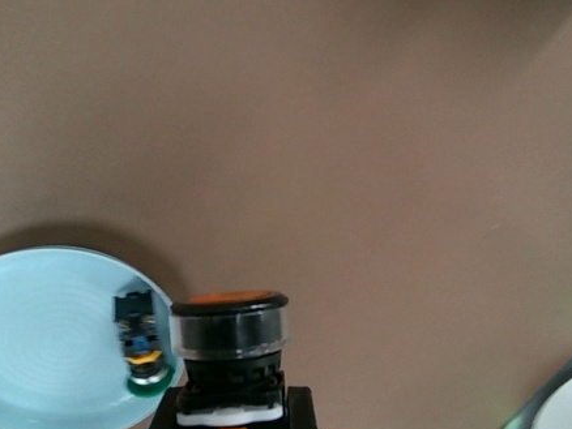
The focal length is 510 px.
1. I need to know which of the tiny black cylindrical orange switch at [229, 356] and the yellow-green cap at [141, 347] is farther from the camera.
the yellow-green cap
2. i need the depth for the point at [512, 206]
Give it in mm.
~433 millimeters
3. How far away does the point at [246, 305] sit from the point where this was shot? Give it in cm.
~14.2 centimeters
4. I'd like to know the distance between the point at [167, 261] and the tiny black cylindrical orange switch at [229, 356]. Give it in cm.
~25.0 centimeters
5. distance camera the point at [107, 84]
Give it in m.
~0.315 meters
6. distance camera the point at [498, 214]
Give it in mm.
~433 millimeters
